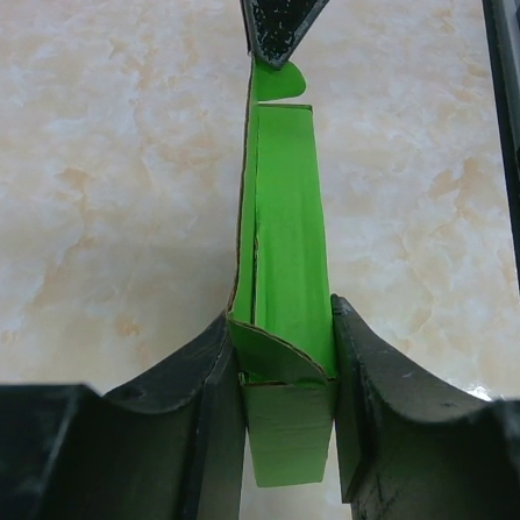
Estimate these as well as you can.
The bright green paper box — real length? In the real world, the longest dimension of the bright green paper box is about 161 millimeters.
Along the viewing direction, how far away is the bright green paper box? The z-distance from the camera to the bright green paper box is 116 millimeters.
